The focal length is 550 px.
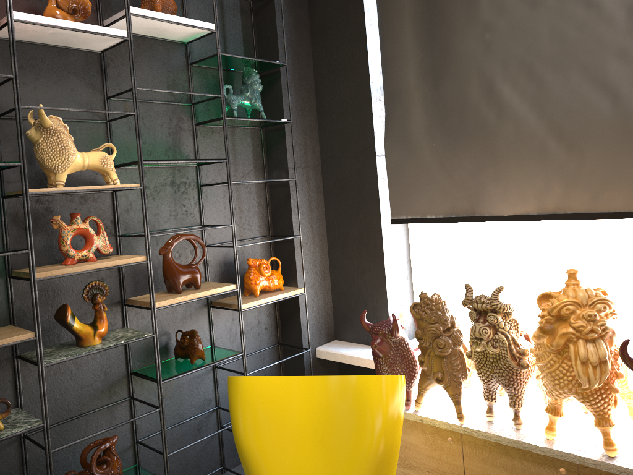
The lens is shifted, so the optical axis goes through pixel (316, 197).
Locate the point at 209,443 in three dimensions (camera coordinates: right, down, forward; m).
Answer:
(-0.59, 1.34, 2.99)

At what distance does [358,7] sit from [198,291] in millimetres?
1867

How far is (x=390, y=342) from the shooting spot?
240 centimetres

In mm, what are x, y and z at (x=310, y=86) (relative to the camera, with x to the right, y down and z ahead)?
(-37, -704, 3470)

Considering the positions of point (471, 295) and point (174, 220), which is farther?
point (174, 220)

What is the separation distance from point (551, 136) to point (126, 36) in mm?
1989

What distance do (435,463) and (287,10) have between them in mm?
2589

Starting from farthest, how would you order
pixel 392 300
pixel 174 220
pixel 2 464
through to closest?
pixel 392 300, pixel 174 220, pixel 2 464

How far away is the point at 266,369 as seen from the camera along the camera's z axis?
10.9 ft

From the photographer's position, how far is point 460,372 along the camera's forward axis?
7.49ft

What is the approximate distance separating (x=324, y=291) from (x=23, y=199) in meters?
1.89

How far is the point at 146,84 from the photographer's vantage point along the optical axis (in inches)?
111

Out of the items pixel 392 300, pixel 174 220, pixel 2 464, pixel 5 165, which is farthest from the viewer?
pixel 392 300

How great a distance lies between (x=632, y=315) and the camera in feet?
8.61

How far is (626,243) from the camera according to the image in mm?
2617

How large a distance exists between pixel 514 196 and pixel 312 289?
1353 mm

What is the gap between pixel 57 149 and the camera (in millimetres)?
2251

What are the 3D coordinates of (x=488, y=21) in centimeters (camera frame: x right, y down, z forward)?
(85, -86, 269)

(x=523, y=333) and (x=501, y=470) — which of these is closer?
(x=501, y=470)

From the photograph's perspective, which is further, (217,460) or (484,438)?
(217,460)

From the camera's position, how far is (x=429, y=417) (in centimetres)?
232

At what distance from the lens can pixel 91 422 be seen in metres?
2.52

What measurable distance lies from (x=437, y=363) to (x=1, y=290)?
1.84 meters
